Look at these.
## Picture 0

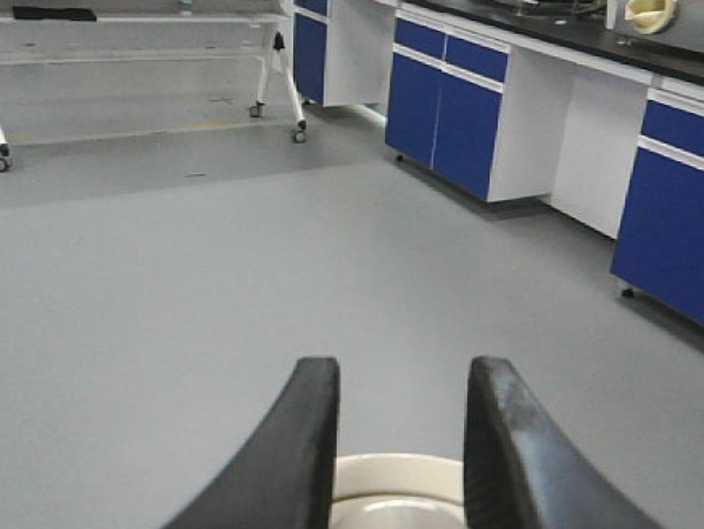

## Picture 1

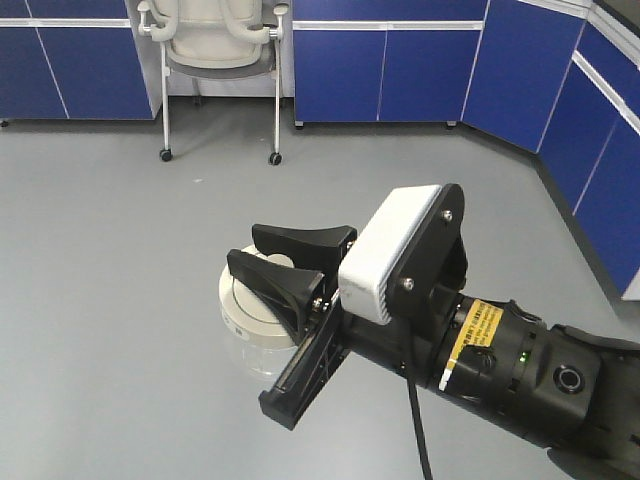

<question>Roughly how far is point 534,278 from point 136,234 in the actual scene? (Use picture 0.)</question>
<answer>4.4 feet</answer>
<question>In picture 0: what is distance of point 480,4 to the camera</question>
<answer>10.1 feet</answer>
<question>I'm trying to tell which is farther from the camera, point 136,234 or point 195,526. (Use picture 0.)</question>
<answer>Point 136,234</answer>
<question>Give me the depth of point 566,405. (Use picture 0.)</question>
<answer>6.5 feet</answer>
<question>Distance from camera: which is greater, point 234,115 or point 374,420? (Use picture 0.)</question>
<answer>Point 234,115</answer>
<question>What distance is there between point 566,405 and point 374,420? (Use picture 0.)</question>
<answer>1.6 feet</answer>
